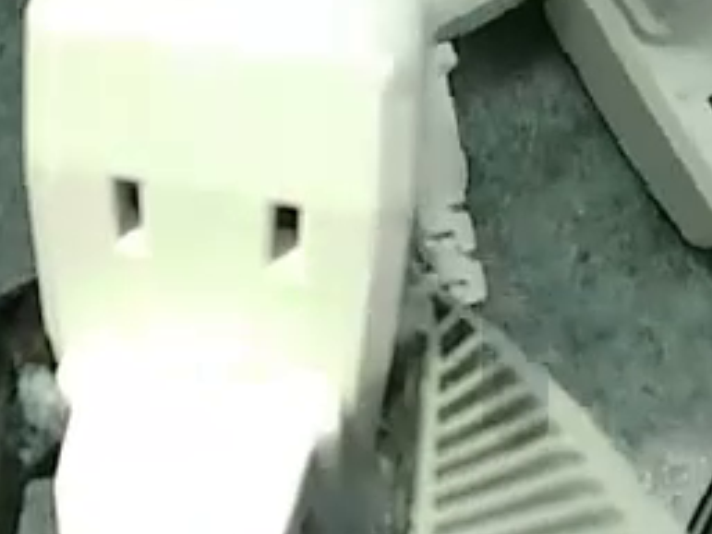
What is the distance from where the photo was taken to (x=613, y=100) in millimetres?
211

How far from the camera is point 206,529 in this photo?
107 millimetres

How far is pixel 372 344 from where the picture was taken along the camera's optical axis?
0.113 metres

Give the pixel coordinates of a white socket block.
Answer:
(220, 172)

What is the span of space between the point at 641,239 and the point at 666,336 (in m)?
0.016

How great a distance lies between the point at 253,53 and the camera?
0.323 feet

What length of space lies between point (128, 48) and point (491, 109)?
12.4 cm

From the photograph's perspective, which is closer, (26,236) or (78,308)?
(78,308)

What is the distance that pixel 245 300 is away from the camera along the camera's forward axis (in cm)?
11.2

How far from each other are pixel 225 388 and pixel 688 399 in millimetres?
120

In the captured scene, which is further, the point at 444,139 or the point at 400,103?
the point at 444,139

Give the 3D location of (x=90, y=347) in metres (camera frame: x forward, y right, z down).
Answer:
(0.118, -0.025, 0.008)

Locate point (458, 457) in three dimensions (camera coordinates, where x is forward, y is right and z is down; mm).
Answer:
(106, 8, 15)

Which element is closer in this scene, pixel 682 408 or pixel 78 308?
pixel 78 308

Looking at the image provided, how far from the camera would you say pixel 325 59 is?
0.098 meters

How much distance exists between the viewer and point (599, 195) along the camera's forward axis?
0.218m

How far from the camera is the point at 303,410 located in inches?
4.46
